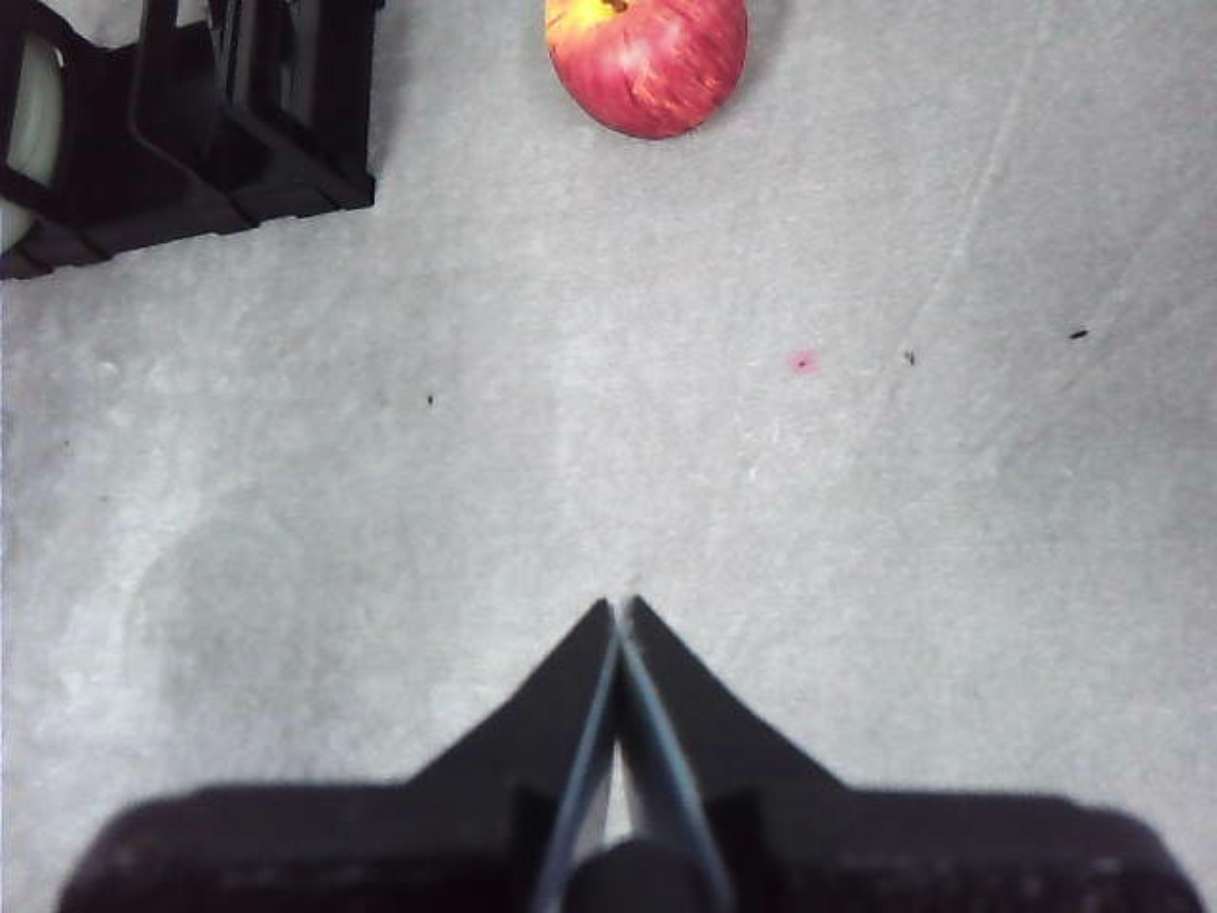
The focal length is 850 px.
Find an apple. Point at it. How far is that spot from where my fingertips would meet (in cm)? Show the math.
Where the fingertips would meet: at (622, 619), depth ~ 13.4 cm
Apple: at (649, 67), depth ~ 30.3 cm
Forward = object depth - fingertip depth = 30.3 - 13.4 = 16.9 cm
Right of the fingertips ~ 0.9 cm
Down from the fingertips ~ -16.2 cm
Total distance = sqrt(forward**2 + right**2 + down**2) = sqrt(16.9**2 + 0.9**2 + (-16.2)**2) = 23.4 cm
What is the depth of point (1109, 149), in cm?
29.7
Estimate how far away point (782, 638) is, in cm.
30.6
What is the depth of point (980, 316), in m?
0.302
